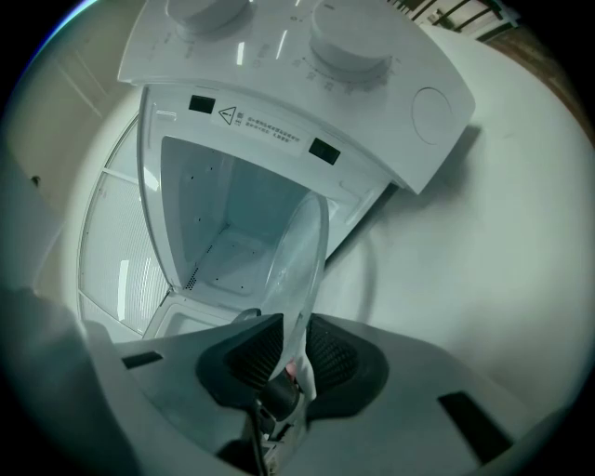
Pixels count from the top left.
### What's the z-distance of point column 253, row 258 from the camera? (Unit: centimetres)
41.1

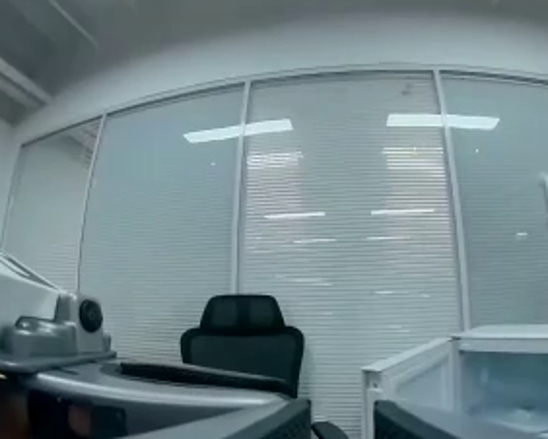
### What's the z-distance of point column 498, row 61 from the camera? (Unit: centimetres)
134.7

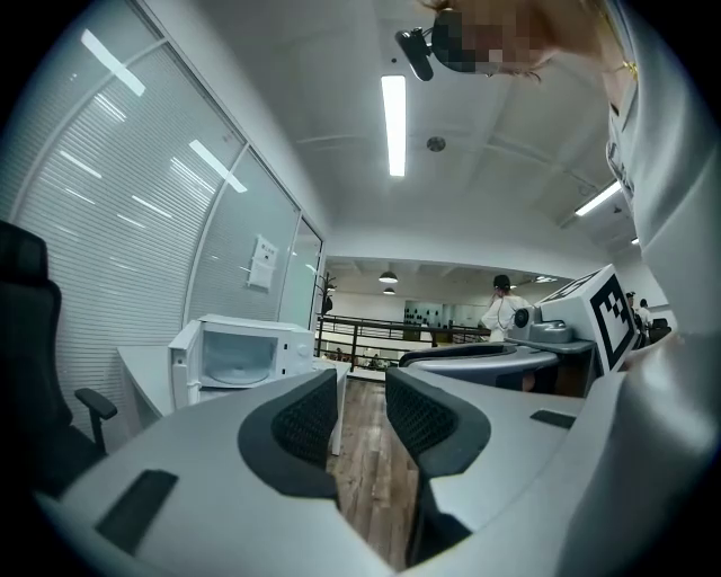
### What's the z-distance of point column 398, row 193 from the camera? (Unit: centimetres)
300.5

